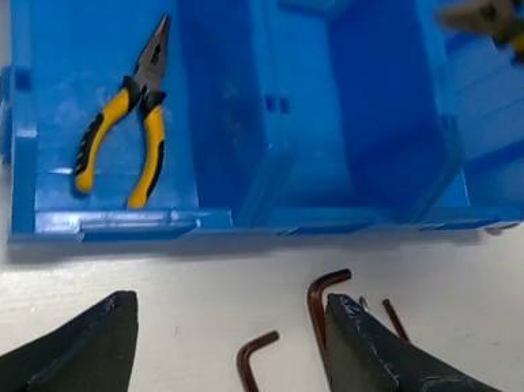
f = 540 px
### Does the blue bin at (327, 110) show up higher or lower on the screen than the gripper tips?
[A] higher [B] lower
[A]

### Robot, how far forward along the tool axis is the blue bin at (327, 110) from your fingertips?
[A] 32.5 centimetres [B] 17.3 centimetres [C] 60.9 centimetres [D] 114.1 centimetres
[A]

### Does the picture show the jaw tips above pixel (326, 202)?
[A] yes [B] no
[B]

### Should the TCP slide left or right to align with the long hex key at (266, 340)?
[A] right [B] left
[A]

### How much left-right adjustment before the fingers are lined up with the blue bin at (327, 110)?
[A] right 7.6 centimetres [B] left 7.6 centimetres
[A]

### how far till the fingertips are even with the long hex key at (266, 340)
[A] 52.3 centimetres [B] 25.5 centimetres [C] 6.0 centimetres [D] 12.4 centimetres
[D]

